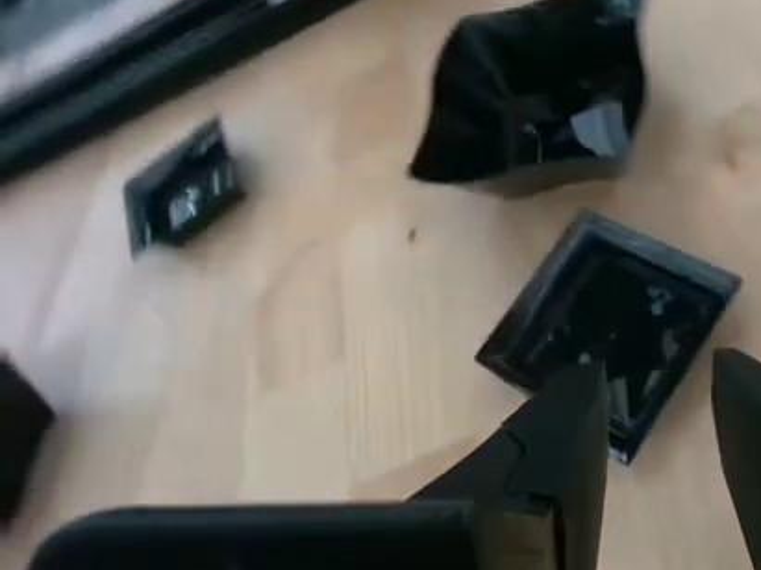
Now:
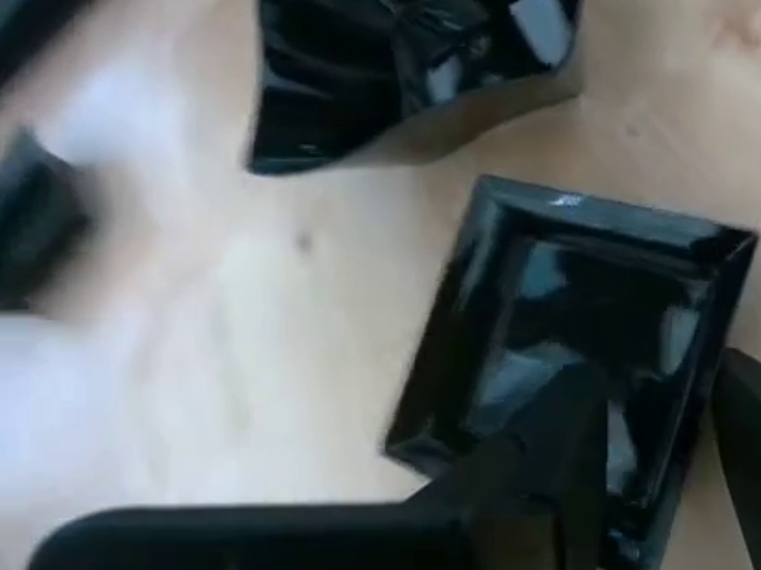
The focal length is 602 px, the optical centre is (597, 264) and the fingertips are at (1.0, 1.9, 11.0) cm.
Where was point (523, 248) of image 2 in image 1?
[593, 262]
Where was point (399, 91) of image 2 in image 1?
[504, 150]
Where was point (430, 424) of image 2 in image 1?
[505, 355]
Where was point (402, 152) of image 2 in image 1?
[499, 189]
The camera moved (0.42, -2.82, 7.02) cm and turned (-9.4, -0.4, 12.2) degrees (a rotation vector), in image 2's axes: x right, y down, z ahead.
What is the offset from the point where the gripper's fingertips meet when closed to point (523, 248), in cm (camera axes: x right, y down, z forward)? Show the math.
Same point in image 1: (593, 262)
Lens distortion: small
Corrected for the turn = (593, 262) rotated by (9.4, 0.4, -12.2) degrees = (586, 164)
Disparity in y = 164 - 248 = -84 px
Pixels from centre = 164 - 264 = -100 px
Depth = (focal length * move down - pixels from centre * move ahead) / disparity = (602 * (-2.82) - (-100) * 7.02) / (-84) = (-1697.64 - (-702)) / (-84) = -995.64 / (-84) = 11.9 cm
Right of the camera = (x - centre x) * depth / focal length = (523 - 597) * 11.9 / 602 = -1.5 cm
Down from the camera = (y - centre y) * depth / focal length = (248 - 264) * 11.9 / 602 = -0.3 cm
Offset = (right, down, depth) - fingertips = (-1.5, -0.3, 11.9) - (1.0, 1.9, 11.0) = (-2.5, -2.2, 0.9) cm
Would the fingertips close on that exact spot? no
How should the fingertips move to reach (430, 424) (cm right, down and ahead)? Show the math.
Same point in image 1: (505, 355)
Lens distortion: small
Corrected for the turn = (505, 355) rotated by (9.4, 0.4, -12.2) degrees = (521, 273)
Disparity in y = 273 - 424 = -151 px
Pixels from centre = 273 - 264 = 9 px
Depth = (focal length * move down - pixels from centre * move ahead) / disparity = (602 * (-2.82) - 9 * 7.02) / (-151) = (-1697.64 - 63.18) / (-151) = -1760.82 / (-151) = 11.7 cm
Right of the camera = (x - centre x) * depth / focal length = (430 - 597) * 11.7 / 602 = -3.2 cm
Down from the camera = (y - centre y) * depth / focal length = (424 - 264) * 11.7 / 602 = 3.1 cm
Offset = (right, down, depth) - fingertips = (-3.2, 3.1, 11.7) - (1.0, 1.9, 11.0) = (-4.2, 1.2, 0.7) cm
Would the fingertips close on that exact spot? maybe
